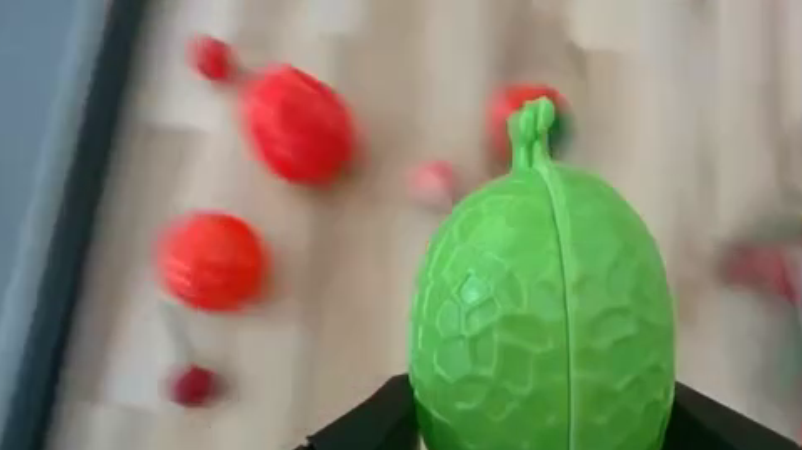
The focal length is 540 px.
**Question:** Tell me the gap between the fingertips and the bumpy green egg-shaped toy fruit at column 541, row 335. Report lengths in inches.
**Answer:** approx. 1.4 inches

